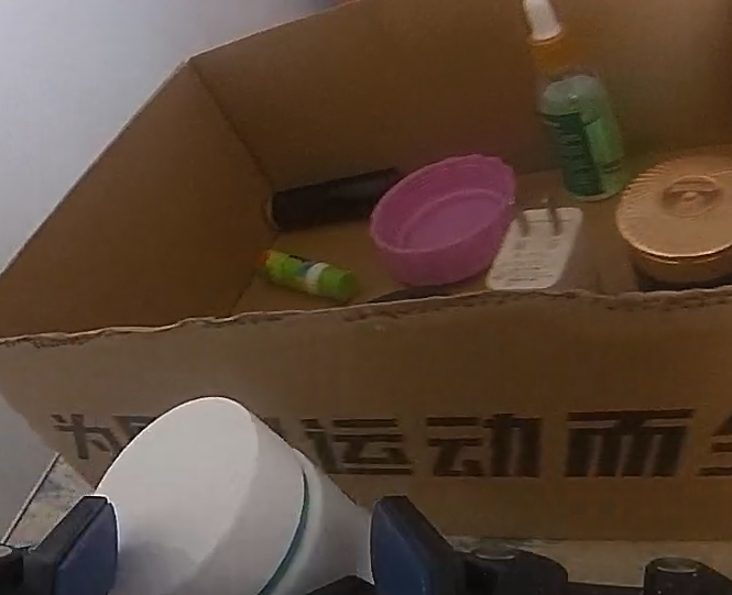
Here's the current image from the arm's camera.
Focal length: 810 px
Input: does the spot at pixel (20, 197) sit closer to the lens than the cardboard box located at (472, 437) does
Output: No.
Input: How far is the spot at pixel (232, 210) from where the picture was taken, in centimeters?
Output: 43.1
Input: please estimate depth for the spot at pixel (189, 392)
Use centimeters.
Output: 24.5
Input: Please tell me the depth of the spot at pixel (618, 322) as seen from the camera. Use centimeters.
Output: 16.8
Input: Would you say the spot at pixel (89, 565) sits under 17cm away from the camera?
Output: Yes.
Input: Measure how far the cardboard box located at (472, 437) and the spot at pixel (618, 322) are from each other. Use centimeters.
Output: 6.3
